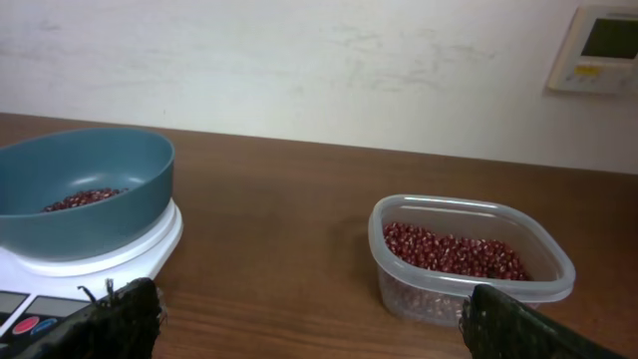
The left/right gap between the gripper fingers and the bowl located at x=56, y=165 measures 28.1 centimeters to the left.
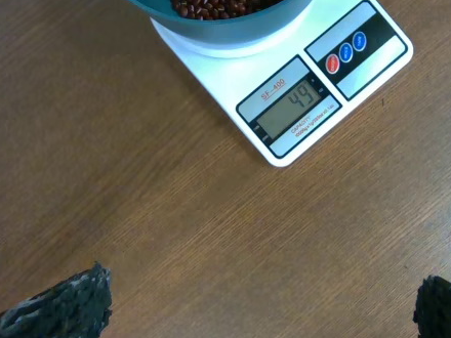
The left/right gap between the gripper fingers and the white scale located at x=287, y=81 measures 1.5 centimeters to the right.
